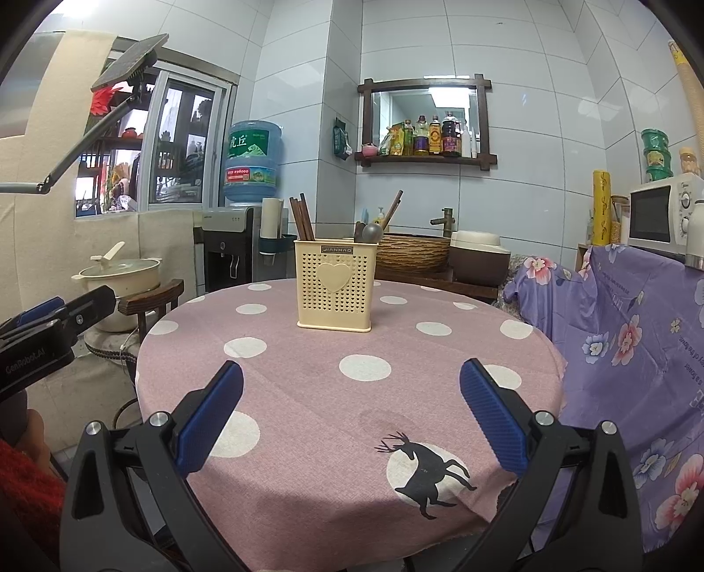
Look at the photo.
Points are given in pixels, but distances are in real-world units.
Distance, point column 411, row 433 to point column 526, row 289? 0.800 metres
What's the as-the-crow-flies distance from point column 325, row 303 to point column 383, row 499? 0.350 metres
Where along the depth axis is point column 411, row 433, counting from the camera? 0.229 metres
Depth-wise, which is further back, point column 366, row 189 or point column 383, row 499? point column 366, row 189
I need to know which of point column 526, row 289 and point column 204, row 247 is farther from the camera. point column 204, row 247
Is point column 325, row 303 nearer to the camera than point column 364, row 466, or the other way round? point column 364, row 466
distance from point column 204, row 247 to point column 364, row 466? 1.264 metres
